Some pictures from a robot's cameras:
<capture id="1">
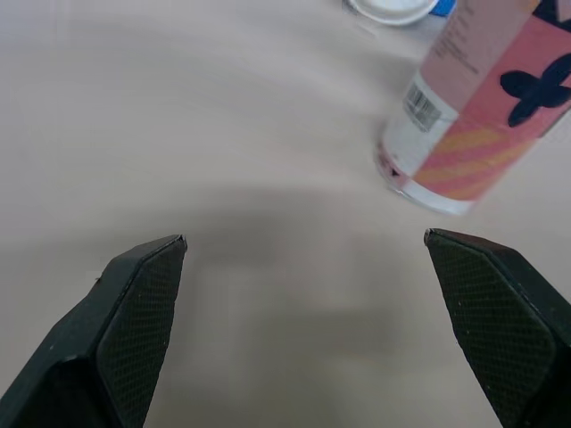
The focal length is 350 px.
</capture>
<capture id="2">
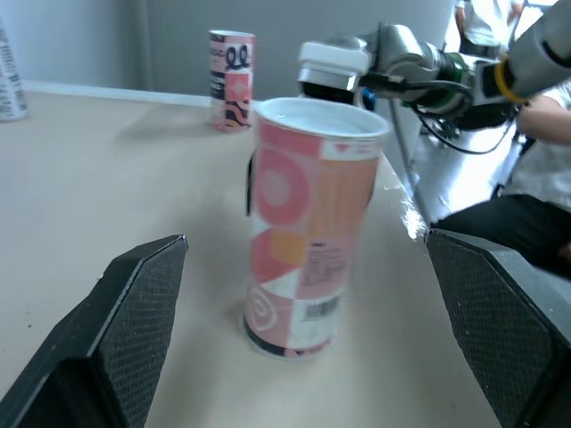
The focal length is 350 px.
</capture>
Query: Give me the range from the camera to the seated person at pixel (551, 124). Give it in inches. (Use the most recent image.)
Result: 34.8 in
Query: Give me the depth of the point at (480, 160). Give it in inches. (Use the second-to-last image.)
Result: 6.1 in
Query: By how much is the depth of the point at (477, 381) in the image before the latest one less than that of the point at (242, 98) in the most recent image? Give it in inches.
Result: 19.2 in
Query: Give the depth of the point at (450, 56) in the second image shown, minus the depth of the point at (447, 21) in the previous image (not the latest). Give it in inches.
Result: 9.7 in
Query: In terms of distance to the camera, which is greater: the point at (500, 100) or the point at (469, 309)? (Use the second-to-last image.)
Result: the point at (500, 100)
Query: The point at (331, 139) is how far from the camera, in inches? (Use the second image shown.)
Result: 6.1 in
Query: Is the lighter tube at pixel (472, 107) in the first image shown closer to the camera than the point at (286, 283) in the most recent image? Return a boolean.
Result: true
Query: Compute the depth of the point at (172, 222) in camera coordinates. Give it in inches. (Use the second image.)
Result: 13.3 in
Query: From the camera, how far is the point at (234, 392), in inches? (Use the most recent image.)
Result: 7.7 in
